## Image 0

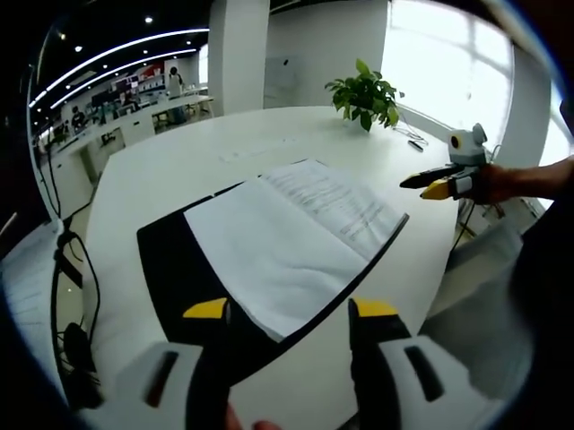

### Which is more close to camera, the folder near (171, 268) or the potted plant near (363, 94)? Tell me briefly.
Looks like the folder.

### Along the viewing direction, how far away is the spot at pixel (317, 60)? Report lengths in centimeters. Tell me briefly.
215.0 centimetres, roughly.

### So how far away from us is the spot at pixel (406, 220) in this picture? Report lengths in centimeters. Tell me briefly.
About 36.5 centimetres.

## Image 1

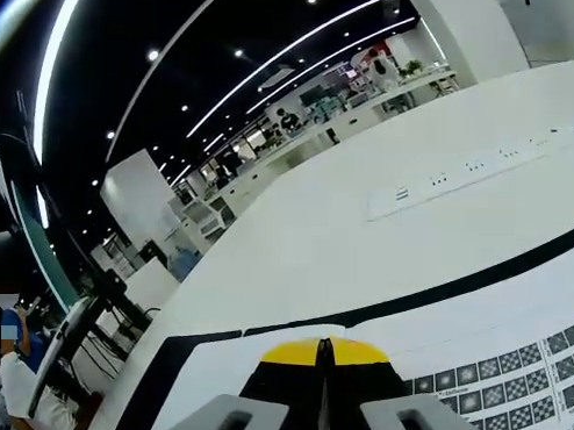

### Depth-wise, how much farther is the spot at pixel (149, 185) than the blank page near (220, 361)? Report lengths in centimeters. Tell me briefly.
Approximately 392.1 centimetres.

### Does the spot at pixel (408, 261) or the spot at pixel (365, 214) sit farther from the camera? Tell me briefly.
That's the spot at pixel (365, 214).

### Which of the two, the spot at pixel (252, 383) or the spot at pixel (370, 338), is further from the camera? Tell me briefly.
The spot at pixel (370, 338) is further.

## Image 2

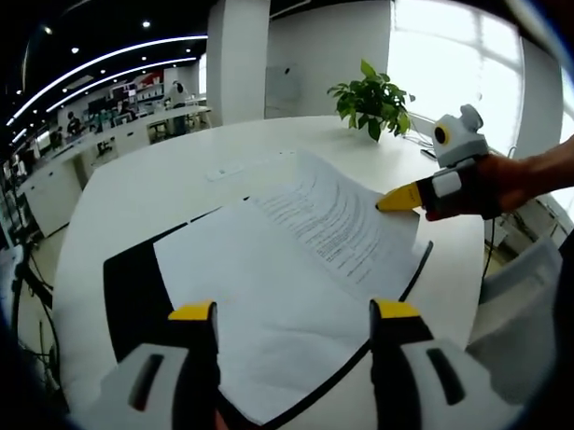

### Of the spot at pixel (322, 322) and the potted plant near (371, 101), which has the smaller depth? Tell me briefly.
The spot at pixel (322, 322) is closest.

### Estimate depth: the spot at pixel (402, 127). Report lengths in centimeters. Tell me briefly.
The spot at pixel (402, 127) sits about 75.5 centimetres away.

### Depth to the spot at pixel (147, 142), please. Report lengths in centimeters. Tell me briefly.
It's roughly 162.4 centimetres from the lens.

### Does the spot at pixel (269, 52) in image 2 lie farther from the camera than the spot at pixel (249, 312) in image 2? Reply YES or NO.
YES

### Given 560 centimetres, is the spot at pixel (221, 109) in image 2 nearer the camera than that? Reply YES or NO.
YES

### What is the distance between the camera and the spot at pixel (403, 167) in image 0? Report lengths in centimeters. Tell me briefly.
58.3 centimetres from the camera.

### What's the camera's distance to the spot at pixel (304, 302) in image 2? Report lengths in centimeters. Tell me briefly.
I'd estimate 20.5 centimetres.

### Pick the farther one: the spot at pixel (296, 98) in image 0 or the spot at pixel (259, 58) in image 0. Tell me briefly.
The spot at pixel (296, 98) in image 0 lies farther out.

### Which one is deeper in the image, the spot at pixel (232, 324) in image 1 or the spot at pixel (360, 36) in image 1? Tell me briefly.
The spot at pixel (360, 36) in image 1 is the farther one.

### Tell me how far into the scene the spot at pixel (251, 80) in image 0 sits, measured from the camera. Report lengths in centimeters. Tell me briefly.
Roughly 233.6 centimetres.

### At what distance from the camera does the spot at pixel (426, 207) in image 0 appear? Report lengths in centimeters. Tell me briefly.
Roughly 41.2 centimetres from the viewpoint.

